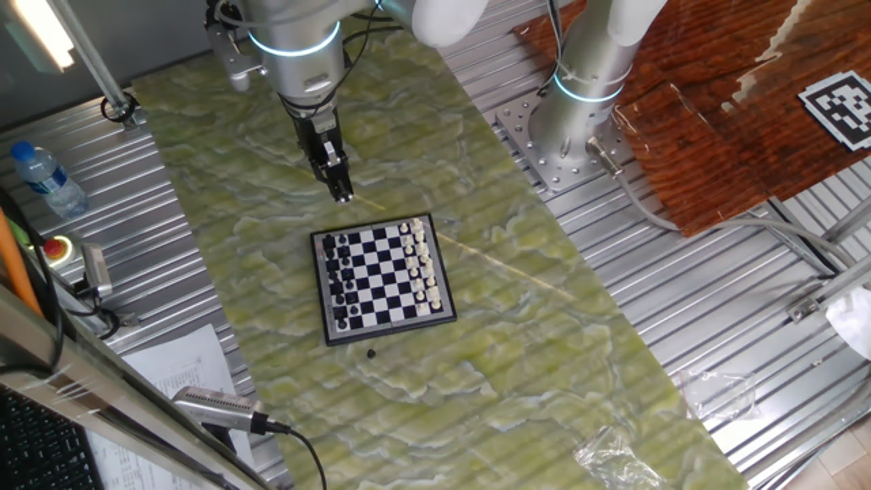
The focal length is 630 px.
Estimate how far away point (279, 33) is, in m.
0.652
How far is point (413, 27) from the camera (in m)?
0.640
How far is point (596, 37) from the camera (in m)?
0.968
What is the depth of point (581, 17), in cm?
97.9
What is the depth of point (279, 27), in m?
0.646
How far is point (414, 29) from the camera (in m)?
0.640
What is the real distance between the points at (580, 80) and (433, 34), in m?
0.487
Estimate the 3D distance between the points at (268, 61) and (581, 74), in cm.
55.1
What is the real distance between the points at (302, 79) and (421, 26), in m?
0.164
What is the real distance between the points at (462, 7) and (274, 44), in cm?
20.4
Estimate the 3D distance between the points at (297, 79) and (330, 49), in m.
0.051
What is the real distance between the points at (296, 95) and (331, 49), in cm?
7.3
